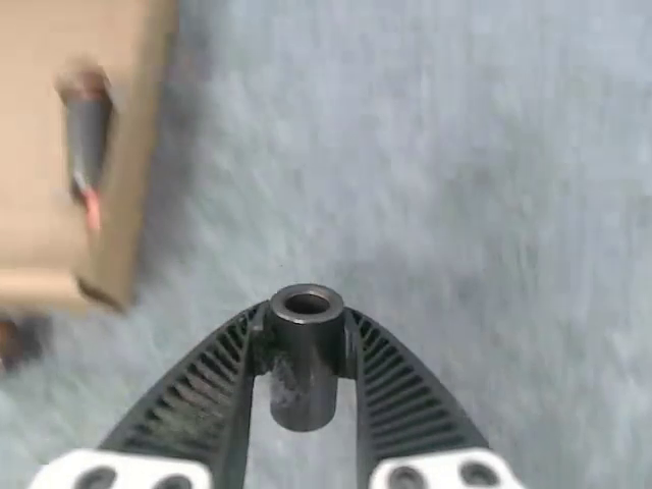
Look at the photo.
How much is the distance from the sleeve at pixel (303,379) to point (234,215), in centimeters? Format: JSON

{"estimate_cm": 13}

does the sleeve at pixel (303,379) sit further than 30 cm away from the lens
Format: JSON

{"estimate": false}

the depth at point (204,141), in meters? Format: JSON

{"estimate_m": 0.24}

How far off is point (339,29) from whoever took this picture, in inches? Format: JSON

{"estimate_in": 11}

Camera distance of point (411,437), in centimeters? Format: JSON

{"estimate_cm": 8}

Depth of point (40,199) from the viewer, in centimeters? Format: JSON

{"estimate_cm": 22}

